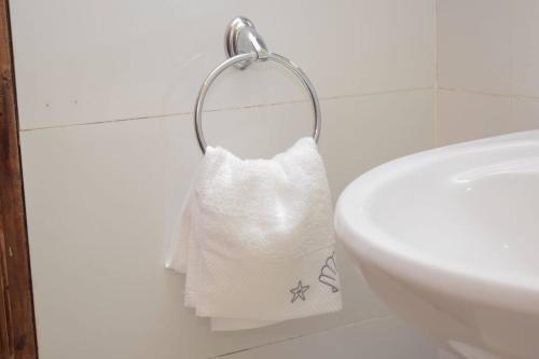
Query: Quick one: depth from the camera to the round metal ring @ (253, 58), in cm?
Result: approximately 135.8cm
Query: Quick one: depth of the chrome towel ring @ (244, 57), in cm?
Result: approximately 135.3cm
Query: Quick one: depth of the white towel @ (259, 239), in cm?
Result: approximately 131.7cm
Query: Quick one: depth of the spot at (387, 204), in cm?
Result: approximately 107.2cm
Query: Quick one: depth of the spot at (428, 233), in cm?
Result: approximately 110.1cm
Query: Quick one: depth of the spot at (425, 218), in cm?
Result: approximately 111.4cm
